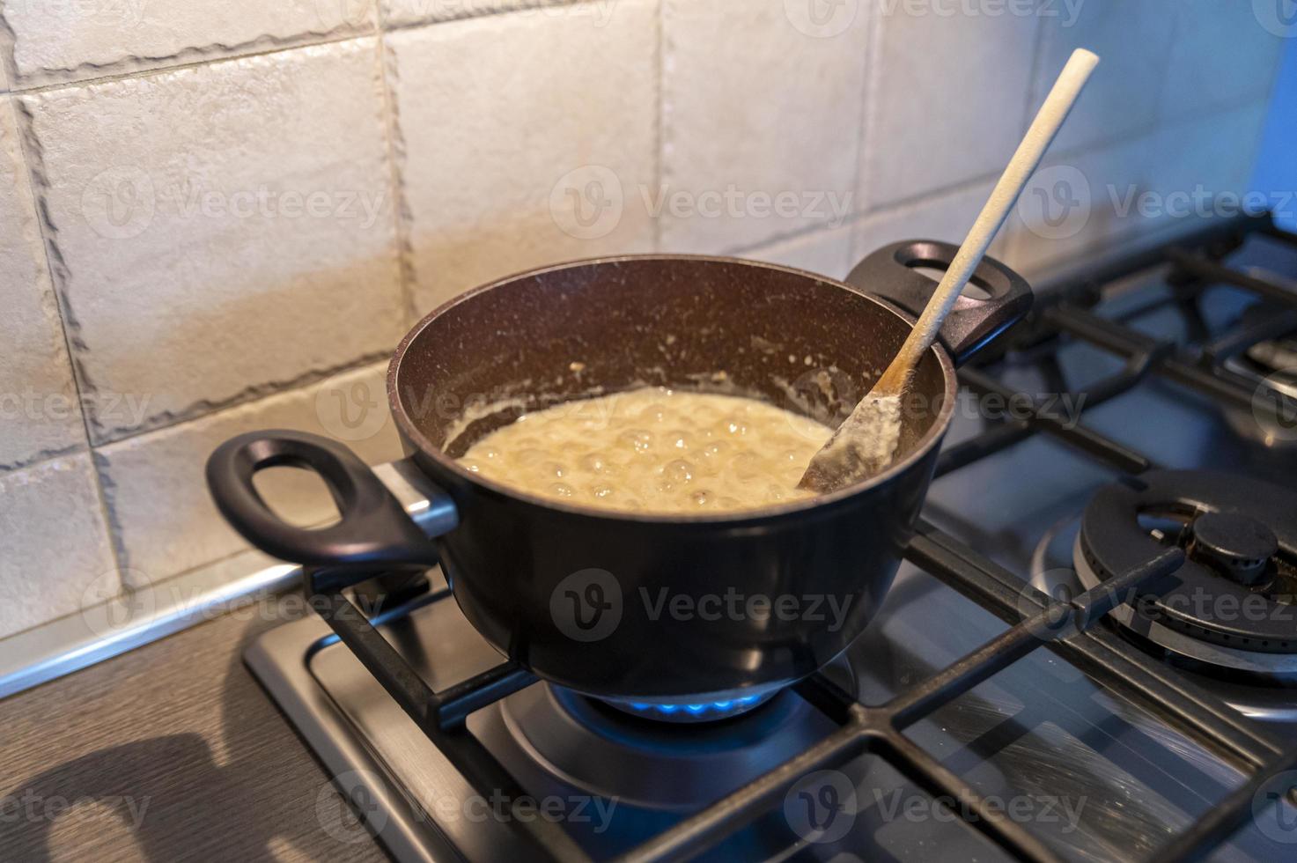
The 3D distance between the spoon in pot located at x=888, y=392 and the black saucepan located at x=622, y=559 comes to 191 mm.
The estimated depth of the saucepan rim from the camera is 688 mm.
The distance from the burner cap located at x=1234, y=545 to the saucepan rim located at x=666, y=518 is 324 mm.
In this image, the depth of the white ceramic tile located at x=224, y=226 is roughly 846 mm.
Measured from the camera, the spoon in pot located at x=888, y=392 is 833 mm away.
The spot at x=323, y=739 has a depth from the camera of 802 mm.
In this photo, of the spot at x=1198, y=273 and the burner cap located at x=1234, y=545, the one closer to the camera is the burner cap located at x=1234, y=545.
